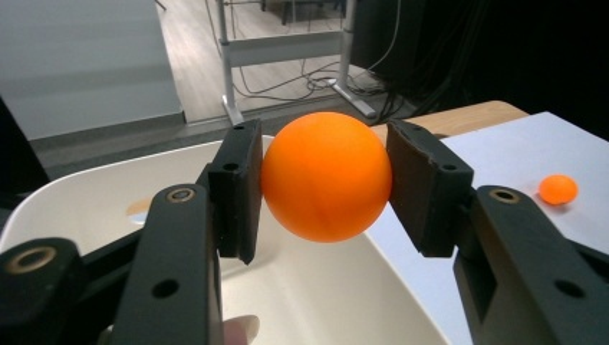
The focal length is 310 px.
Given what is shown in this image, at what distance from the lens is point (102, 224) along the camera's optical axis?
0.781 ft

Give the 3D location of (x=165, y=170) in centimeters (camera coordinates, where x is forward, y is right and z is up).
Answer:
(23.8, -10.6, 0.2)

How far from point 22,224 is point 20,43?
1.60m

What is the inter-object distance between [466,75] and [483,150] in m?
1.31

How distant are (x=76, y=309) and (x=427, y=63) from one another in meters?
2.02

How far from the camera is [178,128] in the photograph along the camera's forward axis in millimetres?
1773

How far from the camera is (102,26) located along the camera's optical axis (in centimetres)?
138.0

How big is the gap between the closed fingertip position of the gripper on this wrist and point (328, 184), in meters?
0.01

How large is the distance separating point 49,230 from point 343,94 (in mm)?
2079

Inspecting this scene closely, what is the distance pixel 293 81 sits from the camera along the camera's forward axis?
7.742ft

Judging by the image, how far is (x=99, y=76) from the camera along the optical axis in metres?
1.49

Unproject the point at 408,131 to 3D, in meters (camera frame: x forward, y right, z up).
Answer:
(0.103, 0.035, 0.014)

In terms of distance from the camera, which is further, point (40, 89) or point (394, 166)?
point (40, 89)

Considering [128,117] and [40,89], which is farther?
[128,117]

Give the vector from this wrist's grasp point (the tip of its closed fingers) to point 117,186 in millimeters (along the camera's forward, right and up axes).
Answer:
(121, -143, -15)

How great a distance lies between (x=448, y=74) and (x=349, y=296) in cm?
166.7

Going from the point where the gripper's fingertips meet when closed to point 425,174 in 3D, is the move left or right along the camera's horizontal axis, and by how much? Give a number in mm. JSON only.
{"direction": "right", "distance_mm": 29}

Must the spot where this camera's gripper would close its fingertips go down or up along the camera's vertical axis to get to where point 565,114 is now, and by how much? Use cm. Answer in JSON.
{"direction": "up", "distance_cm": 23.1}

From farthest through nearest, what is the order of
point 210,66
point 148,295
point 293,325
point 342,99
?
point 210,66 > point 342,99 > point 293,325 > point 148,295

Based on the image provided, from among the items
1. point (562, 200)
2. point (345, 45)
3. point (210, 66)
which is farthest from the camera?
point (210, 66)

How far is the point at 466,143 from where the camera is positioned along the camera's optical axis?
0.53 m

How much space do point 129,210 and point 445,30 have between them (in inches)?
71.67

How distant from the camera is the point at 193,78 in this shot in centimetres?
231.5

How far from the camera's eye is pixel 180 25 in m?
3.35

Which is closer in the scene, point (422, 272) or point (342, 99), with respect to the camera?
point (422, 272)

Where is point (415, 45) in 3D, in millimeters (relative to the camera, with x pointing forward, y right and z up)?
(1831, 659, 751)

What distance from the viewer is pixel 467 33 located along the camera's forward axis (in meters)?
1.46
